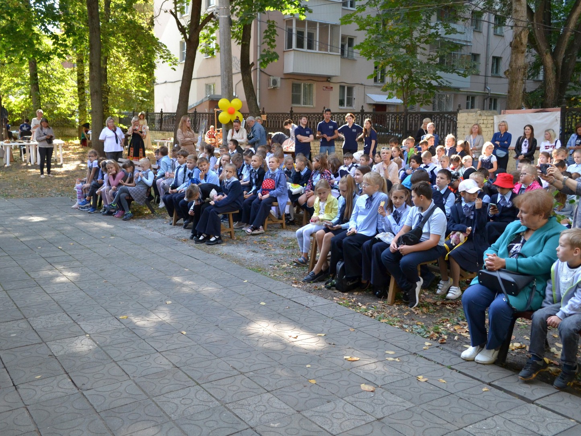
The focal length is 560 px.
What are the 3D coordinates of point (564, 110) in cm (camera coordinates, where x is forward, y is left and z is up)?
(1442, -703, 275)

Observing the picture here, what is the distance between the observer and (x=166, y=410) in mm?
3777

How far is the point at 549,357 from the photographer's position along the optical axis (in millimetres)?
4945

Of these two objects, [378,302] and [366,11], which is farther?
[366,11]

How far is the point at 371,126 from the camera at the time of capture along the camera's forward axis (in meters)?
14.5

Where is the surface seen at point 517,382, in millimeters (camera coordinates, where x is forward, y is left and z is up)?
(4355, -1765, -1274)

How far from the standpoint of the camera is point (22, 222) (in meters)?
10.9

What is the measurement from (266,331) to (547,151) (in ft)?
32.0

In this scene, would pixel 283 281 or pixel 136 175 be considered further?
pixel 136 175

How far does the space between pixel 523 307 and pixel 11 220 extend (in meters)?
10.1

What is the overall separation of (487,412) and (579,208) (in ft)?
8.07

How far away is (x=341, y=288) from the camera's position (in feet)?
22.3

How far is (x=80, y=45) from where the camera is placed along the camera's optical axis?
22516 millimetres

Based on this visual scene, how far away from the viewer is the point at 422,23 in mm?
23837

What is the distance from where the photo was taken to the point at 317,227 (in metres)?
7.68

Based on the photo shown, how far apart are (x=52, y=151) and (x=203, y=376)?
17.7m

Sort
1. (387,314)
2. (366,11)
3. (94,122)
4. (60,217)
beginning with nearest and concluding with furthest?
(387,314) < (60,217) < (94,122) < (366,11)

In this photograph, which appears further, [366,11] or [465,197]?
[366,11]

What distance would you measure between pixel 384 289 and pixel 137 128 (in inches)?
507

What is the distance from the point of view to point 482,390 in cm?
421

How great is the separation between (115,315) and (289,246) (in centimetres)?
395

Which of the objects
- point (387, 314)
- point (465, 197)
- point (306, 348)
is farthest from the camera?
point (465, 197)

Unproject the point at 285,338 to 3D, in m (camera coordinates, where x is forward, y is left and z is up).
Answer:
(5.16, 0.05, -1.12)
